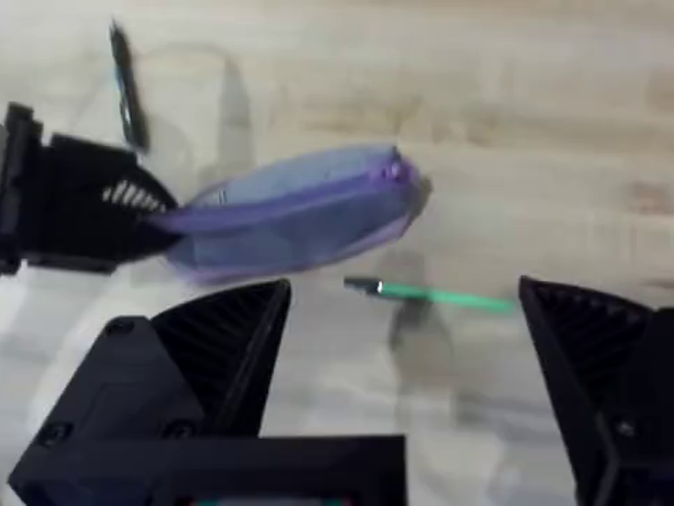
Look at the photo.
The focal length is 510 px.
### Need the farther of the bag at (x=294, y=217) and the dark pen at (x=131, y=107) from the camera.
the dark pen

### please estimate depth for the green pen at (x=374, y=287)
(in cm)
44.0 cm

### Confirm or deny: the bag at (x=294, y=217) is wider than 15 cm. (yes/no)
no

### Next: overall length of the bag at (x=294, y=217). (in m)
0.196 m

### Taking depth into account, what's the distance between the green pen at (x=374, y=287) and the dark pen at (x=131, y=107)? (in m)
0.295 m

